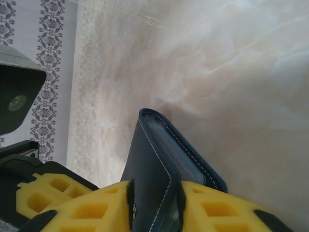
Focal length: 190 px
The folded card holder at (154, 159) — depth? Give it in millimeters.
106 millimeters from the camera.

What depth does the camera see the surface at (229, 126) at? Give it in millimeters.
It's about 93 millimeters away.

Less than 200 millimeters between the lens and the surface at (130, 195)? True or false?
True.

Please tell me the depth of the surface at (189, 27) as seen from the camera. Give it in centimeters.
Maybe 12.3 centimeters.

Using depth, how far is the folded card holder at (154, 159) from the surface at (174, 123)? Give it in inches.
Best guess: 1.4 inches.

